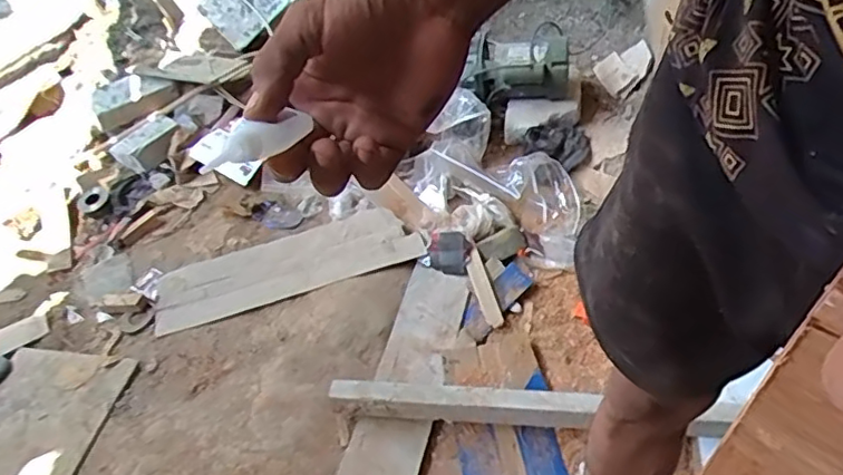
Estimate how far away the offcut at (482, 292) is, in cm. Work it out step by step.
Endpoints: (472, 248), (497, 328)
True size ≈ 17.7 cm
Size in the image = √((497 − 472)² + (328 − 248)²) = 84 px
Focal length ≈ 640 px
Depth = focal length × true size ÷ size in the image = 640 × 17.7 ÷ 84 = 134.9 cm
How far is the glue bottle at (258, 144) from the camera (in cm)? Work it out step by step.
Endpoints: (189, 154), (314, 126)
True size ≈ 6.5 cm
Size in the image = √((314 − 189)² + (154 − 126)²) = 128 px
Depth = focal length × true size ÷ size in the image = 640 × 6.5 ÷ 128 = 32.5 cm
